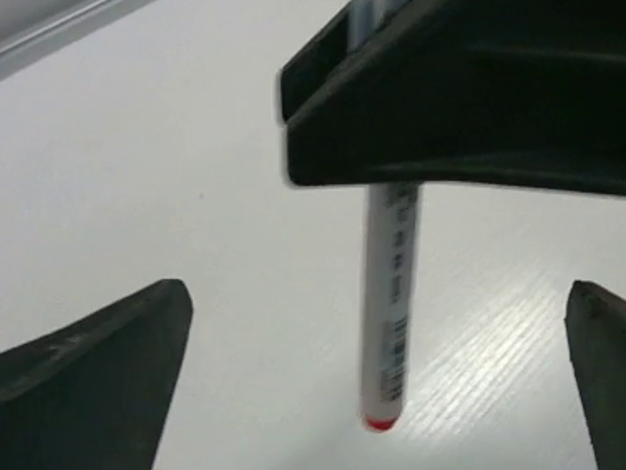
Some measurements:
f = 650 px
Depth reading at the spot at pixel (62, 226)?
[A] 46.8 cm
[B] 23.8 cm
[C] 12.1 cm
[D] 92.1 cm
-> [A] 46.8 cm
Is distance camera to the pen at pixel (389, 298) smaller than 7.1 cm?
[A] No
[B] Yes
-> [A] No
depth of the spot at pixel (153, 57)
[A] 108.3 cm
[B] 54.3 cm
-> [B] 54.3 cm
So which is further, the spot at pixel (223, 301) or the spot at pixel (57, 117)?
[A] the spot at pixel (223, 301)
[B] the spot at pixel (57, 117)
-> [B] the spot at pixel (57, 117)
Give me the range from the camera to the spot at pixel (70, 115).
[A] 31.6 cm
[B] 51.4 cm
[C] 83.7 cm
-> [B] 51.4 cm
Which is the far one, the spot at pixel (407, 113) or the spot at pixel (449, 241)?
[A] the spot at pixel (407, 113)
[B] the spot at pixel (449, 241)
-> [B] the spot at pixel (449, 241)
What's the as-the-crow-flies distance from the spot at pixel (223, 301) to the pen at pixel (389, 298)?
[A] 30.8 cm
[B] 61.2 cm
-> [A] 30.8 cm
